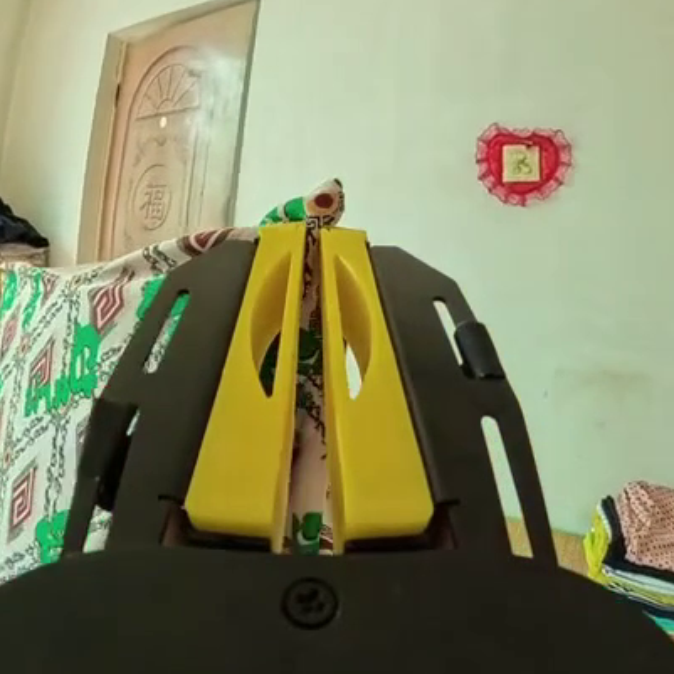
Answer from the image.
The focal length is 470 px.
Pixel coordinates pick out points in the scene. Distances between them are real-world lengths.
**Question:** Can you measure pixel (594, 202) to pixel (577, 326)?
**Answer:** 35.4 centimetres.

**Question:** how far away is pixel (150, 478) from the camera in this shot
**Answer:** 6.7 centimetres.

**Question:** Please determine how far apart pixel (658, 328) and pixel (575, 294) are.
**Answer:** 26.2 centimetres.

